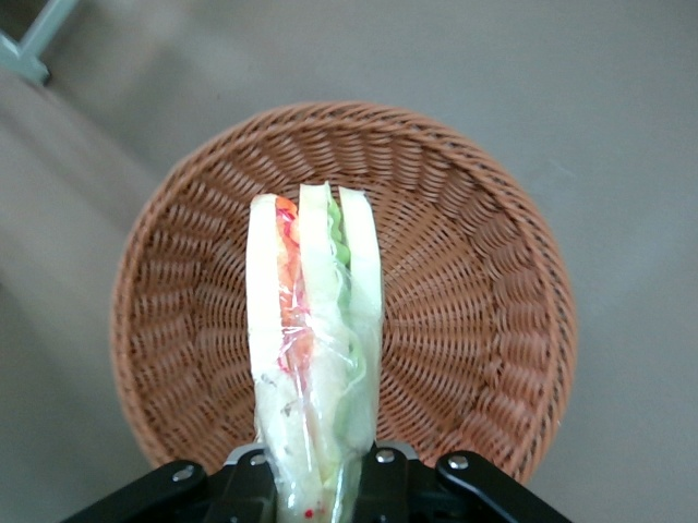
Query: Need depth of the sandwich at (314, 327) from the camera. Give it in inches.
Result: From where the picture was taken, the sandwich at (314, 327) is about 4.7 in away.
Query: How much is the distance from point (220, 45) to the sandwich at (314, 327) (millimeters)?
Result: distance from point (220, 45) to the sandwich at (314, 327) is roughly 280 mm
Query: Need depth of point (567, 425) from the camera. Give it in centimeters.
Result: The z-distance from the camera to point (567, 425) is 31.2 cm.
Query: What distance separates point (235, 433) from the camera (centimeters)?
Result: From the lens, point (235, 433) is about 31.3 cm away.
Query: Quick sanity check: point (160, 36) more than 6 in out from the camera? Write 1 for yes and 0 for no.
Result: 1
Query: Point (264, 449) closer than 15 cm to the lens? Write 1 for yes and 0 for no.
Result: 1
